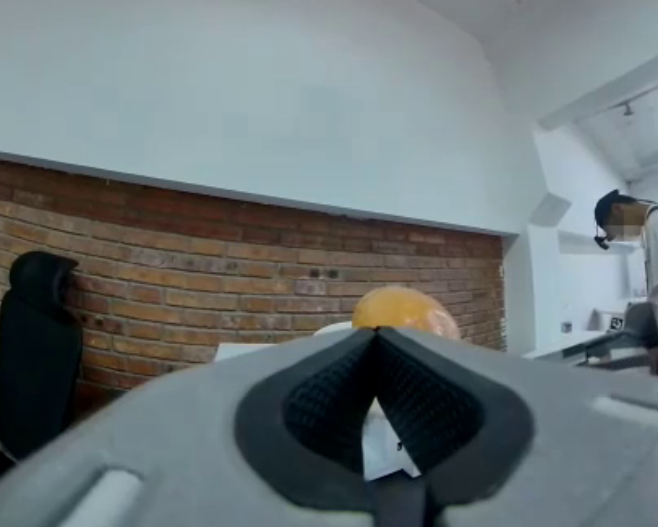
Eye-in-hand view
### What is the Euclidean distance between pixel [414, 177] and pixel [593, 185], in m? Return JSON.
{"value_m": 2.713}

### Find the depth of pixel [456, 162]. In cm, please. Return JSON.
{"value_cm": 101.3}

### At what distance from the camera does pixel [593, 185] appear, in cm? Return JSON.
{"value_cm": 166.5}

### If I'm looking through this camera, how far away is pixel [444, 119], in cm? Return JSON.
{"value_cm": 101.0}

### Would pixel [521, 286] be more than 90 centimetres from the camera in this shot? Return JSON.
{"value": true}

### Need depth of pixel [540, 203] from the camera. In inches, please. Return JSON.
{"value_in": 39.9}

